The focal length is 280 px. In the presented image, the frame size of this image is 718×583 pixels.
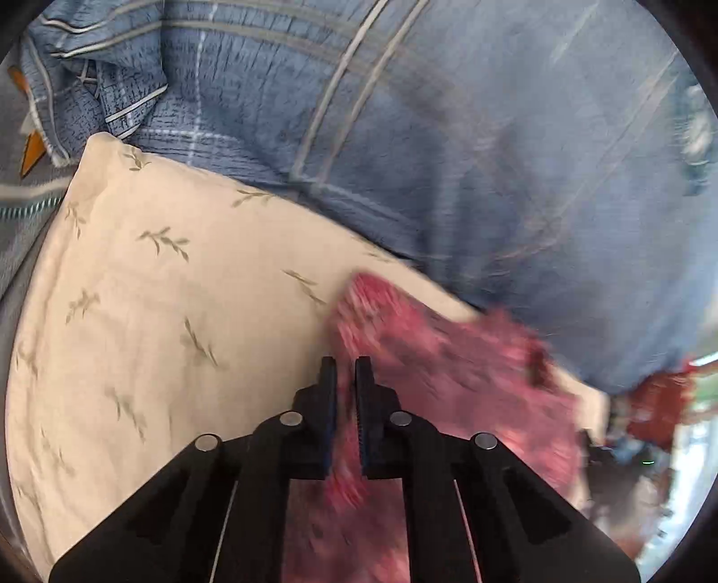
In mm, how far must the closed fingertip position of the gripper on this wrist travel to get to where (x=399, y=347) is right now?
30

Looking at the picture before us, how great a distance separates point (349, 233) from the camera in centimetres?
16.1

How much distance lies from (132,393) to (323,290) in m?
0.105

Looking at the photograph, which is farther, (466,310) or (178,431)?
(466,310)

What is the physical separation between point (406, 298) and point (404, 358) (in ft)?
0.120

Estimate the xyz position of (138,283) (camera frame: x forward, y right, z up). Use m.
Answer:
(0.097, -0.095, 0.006)

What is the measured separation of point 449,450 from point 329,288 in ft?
0.320

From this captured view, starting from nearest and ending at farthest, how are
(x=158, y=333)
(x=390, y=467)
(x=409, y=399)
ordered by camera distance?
(x=390, y=467)
(x=158, y=333)
(x=409, y=399)

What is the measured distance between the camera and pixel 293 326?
0.421 ft

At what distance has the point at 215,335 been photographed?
109mm

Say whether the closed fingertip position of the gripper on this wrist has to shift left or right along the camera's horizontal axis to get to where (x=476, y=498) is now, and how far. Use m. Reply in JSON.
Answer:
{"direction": "right", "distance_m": 0.033}

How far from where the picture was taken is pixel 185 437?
0.089m

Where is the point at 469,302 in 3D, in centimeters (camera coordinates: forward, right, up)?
(19.2, 8.7, -0.4)

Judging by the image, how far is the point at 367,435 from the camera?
0.075 meters

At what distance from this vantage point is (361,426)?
7.9 cm

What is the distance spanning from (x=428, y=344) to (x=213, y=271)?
0.121 meters

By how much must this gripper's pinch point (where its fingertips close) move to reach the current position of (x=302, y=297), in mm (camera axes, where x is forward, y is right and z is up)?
(3, -24, 34)

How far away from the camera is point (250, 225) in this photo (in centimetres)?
13.0

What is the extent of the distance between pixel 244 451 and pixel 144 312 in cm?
7.5

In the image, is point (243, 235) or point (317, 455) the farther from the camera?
point (243, 235)

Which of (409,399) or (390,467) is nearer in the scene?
(390,467)

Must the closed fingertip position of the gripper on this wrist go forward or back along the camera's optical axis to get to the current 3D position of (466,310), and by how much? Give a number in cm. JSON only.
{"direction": "forward", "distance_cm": 6.2}

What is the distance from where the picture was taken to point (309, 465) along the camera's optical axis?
0.215 feet

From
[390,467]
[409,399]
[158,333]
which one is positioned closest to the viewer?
[390,467]

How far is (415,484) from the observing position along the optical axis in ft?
0.173

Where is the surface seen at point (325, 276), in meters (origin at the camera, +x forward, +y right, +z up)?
(0.143, -0.014, 0.011)
